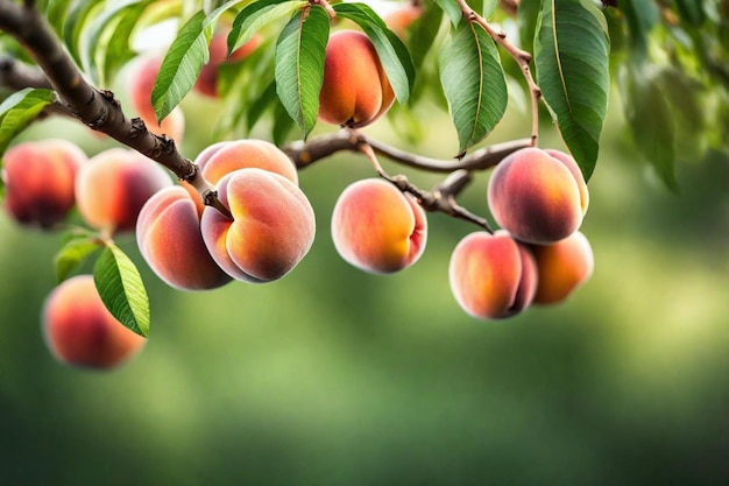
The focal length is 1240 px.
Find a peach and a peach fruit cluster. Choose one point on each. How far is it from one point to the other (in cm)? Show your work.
Peach: pixel (259, 225), depth ≈ 78.0 cm
Peach fruit cluster: pixel (239, 236), depth ≈ 77.6 cm
Offset across the image ≈ 1.4 cm
Depth offset = 78.0 - 77.6 = 0.4 cm
Straight-line distance = √(offset across the image² + depth offset²) = √(1.4² + 0.4²) = 1.5 cm
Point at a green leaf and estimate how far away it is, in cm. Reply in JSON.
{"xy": [472, 83], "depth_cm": 80.9}
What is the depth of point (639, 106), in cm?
97.2
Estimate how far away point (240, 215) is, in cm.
77.9
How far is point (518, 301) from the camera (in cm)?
99.6
